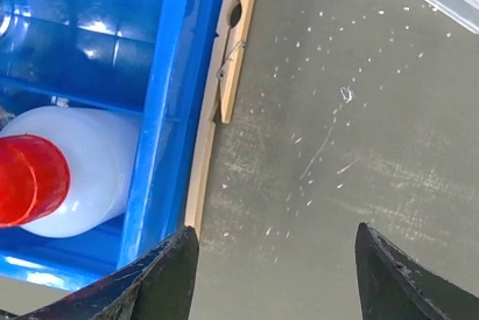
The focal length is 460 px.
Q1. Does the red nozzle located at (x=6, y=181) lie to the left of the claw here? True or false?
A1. true

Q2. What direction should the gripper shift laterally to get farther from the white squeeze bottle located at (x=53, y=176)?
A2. right

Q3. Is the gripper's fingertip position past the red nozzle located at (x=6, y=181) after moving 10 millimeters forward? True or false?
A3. false

